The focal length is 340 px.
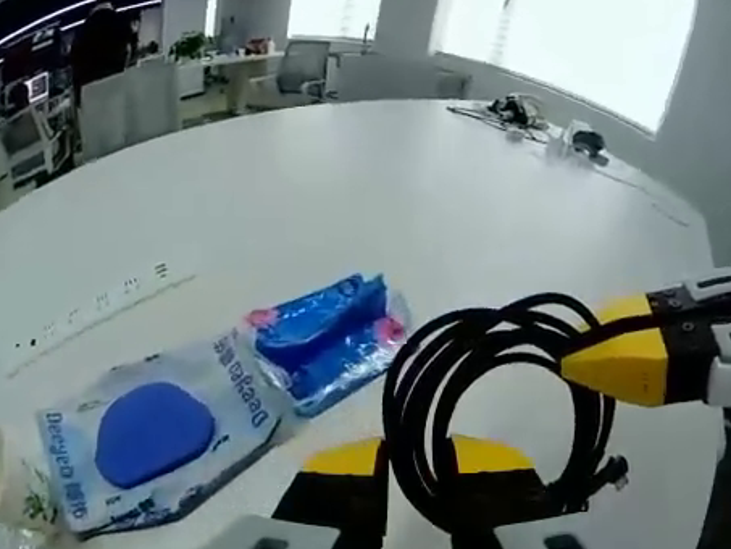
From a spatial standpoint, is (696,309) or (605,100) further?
(605,100)

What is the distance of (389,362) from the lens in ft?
0.911

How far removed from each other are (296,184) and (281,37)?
4436mm

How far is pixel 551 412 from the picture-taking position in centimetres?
24.6

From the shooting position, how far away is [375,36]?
2.487m

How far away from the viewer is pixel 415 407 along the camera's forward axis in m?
0.121

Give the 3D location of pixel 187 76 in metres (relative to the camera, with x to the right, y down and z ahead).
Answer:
(-2.900, -3.062, 4.145)

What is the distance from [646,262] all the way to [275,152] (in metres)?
0.737

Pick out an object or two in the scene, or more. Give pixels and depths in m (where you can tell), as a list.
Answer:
- worktop (375,196): 0.511 m
- coiled black cable (496,406)
- blue packets (329,335): 0.276 m

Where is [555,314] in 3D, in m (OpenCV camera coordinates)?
(0.215, 0.044, 0.342)

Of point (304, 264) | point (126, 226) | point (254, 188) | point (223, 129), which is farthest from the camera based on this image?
point (223, 129)

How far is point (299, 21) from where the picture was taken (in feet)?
10.680

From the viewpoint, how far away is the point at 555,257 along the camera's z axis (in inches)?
17.14

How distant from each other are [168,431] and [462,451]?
0.718ft

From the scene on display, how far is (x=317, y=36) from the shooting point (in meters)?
3.134

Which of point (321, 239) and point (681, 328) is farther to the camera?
point (321, 239)

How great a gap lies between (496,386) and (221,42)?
20.486 ft

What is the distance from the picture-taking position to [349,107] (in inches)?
37.94
